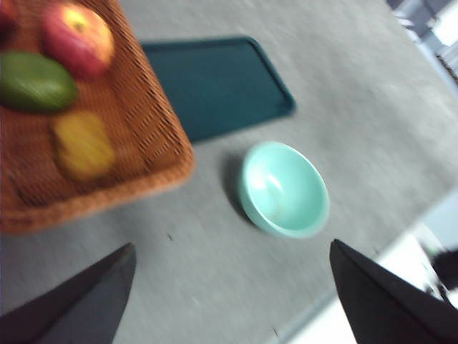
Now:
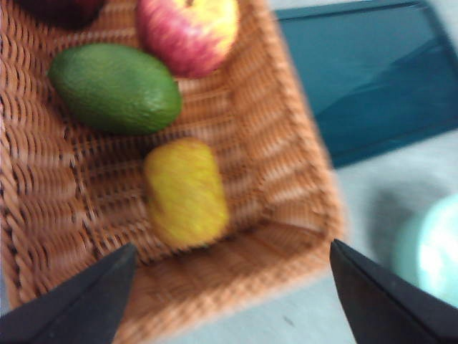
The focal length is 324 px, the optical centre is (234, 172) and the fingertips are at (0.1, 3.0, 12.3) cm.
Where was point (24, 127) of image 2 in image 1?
out of view
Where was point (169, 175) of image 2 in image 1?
[71, 129]
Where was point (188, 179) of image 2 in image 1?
[85, 131]
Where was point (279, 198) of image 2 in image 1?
[155, 152]
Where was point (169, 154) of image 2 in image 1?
[71, 118]
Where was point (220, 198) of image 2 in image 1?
[109, 145]
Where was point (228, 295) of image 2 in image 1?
[114, 192]
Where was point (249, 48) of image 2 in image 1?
[125, 60]
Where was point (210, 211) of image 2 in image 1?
[102, 151]
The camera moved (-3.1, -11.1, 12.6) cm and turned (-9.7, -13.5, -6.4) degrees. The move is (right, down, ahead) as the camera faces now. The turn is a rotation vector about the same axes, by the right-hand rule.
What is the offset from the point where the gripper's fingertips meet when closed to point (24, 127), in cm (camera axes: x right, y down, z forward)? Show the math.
Same point in image 1: out of view, so can't triangulate
Depth ≈ 19.2 cm
Right of the camera ≈ -12.3 cm
Down from the camera ≈ -2.6 cm
From the fingertips = (right, down, depth) − fingertips = (-12.3, -2.6, 19.2) − (0.1, 3.0, 12.3) = (-12.4, -5.6, 6.9) cm
Is that point where the fingertips would close? no
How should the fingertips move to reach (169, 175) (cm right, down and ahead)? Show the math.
Same point in image 1: (71, 129)
Lens distortion: small
With the camera's turn undone = (71, 129) rotated by (9.7, 13.5, 6.4) degrees = (162, 64)
Parallax in y = 64 − 175 = -111 px
Pixels from centre = 64 − 172 = -108 px
Depth = (focal length × move down − pixels from centre × move ahead) / parallax = (324 × (-11.1) − (-108) × 12.6) / (-111) = (-3596.4 − (-1360.8)) / (-111) = -2235.6 / (-111) = 20.1 cm
Right of the camera = (x − centre x) × depth / focal length = (169 − 234) × 20.1 / 324 = -4.0 cm
Down from the camera = (y − centre y) × depth / focal length = (175 − 172) × 20.1 / 324 = 0.2 cm
From the fingertips = (right, down, depth) − fingertips = (-4.0, 0.2, 20.1) − (0.1, 3.0, 12.3) = (-4.1, -2.8, 7.8) cm
Is that point where the fingertips would close? no
